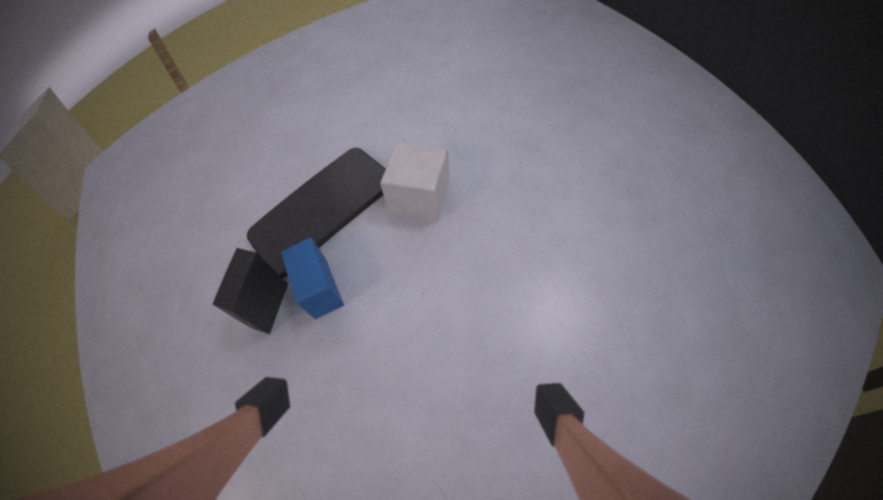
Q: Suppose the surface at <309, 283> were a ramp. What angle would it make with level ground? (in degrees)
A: 0
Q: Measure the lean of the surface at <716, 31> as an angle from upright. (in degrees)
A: 0
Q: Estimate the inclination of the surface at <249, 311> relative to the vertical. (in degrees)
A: 0
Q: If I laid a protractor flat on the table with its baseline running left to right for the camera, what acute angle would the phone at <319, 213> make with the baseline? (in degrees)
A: 45
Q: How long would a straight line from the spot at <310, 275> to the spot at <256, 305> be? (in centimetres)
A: 6
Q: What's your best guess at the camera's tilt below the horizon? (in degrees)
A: 62
